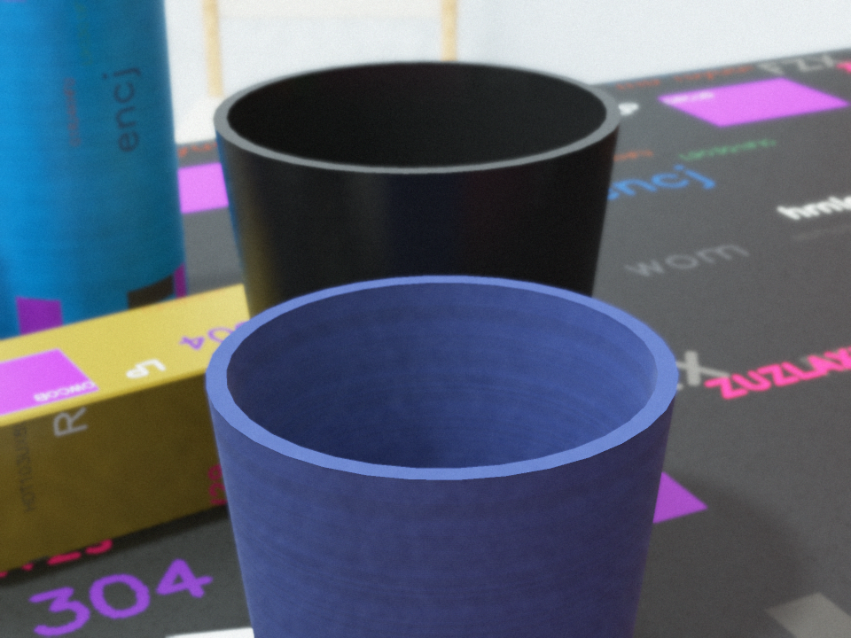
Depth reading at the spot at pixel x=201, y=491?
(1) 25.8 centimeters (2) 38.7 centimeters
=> 2
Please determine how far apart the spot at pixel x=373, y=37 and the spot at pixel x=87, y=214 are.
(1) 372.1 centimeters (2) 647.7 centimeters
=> 1
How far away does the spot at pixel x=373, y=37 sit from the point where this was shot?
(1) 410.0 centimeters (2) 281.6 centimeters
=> 1
